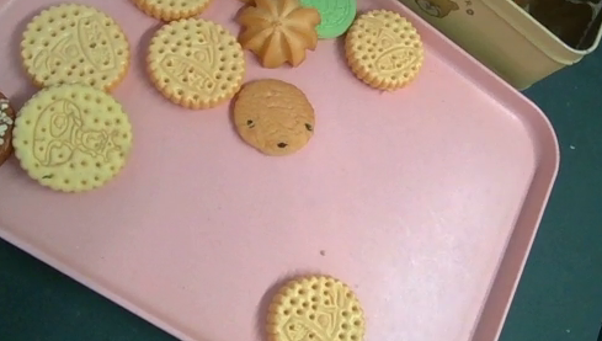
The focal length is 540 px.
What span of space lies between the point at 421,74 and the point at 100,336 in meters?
0.223

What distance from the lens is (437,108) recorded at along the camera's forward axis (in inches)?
12.58

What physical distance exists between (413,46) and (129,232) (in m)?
0.186

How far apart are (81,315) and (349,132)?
0.523 feet

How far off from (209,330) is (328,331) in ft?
0.182

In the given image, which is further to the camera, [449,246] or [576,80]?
[576,80]

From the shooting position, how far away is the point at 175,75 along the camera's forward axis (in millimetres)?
264

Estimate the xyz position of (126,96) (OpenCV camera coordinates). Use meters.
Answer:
(-0.085, -0.036, 0.265)

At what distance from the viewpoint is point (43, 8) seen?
262 millimetres

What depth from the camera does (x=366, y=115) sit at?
30.3 centimetres

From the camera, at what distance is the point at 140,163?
260 millimetres

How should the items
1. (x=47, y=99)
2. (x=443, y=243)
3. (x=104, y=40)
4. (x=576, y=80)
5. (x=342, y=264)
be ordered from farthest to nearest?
(x=576, y=80) > (x=443, y=243) > (x=342, y=264) > (x=104, y=40) > (x=47, y=99)

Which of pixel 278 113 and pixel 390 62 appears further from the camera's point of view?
pixel 390 62

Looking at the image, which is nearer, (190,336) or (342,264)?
(190,336)

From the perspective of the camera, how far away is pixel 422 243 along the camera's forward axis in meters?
0.296

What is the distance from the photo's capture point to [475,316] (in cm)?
29.6

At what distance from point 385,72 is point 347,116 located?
34 mm

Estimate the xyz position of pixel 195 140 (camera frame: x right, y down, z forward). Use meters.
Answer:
(-0.052, -0.015, 0.270)

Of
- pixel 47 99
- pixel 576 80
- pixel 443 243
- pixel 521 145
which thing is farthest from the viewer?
pixel 576 80

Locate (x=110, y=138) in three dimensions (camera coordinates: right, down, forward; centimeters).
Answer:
(-8.6, -1.5, 24.6)

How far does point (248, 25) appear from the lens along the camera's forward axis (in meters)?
0.286

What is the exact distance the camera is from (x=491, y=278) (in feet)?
1.000

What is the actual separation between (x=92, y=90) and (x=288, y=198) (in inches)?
4.17
